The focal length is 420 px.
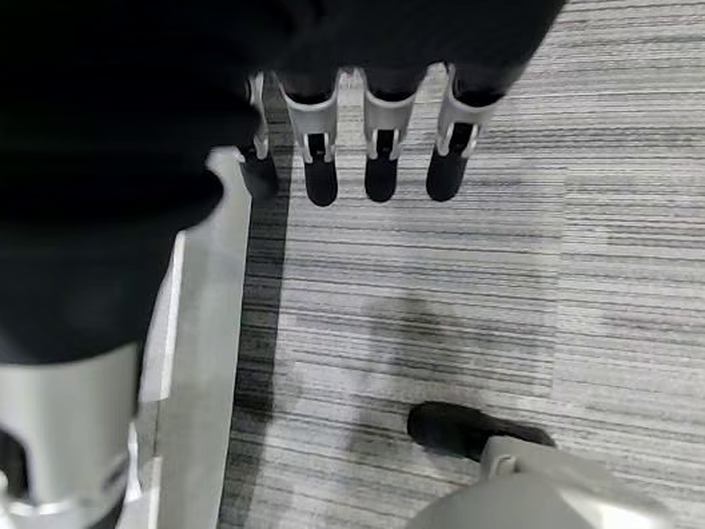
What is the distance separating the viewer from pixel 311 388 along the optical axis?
597 millimetres

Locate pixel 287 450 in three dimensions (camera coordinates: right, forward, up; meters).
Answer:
(-0.093, 0.597, -0.267)

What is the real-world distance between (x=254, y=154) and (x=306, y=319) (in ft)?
1.551

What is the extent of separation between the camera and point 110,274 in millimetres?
68

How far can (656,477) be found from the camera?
49.9cm

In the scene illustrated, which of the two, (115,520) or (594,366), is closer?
(115,520)

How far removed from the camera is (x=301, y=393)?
0.599 metres

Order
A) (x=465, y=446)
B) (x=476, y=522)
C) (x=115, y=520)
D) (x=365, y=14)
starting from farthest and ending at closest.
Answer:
(x=465, y=446), (x=476, y=522), (x=115, y=520), (x=365, y=14)

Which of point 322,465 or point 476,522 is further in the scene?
point 322,465

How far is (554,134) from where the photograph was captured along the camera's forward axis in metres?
0.550

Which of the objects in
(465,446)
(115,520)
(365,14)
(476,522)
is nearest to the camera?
(365,14)

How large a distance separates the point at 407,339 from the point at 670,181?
0.363 meters

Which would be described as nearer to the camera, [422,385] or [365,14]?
[365,14]

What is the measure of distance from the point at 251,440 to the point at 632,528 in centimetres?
50.5

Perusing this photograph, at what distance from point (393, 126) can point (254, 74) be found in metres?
0.094

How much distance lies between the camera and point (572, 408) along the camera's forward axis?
0.522 metres

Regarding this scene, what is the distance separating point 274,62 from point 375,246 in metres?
0.530

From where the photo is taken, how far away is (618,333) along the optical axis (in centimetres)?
51.8

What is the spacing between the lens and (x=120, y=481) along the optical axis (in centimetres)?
9.3

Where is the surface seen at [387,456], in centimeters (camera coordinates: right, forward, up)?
(4.7, 56.5, -25.7)

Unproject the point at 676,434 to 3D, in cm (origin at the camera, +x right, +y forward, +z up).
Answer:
(36.9, 49.9, -19.5)

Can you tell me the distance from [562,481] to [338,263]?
1.355 feet

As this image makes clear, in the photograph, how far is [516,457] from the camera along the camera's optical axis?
0.249 m
